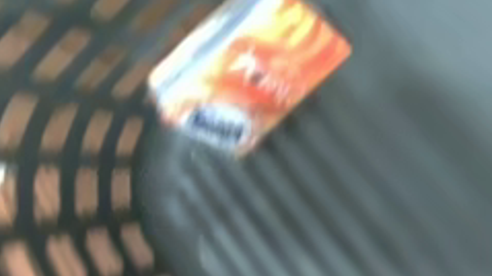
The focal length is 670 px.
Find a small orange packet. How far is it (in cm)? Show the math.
Pixel: (254, 60)
Opposite edges: (181, 129), (311, 5)
Size in pixels = sqrt((311 - 181)**2 + (129 - 5)**2) = 180 px
Actual size ~ 7.5 cm
Distance = focal length * actual size / size in pixels = 670 * 7.5 / 180 = 27.9 cm
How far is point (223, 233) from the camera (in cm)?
31.7
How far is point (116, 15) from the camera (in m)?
0.253
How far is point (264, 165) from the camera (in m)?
0.315
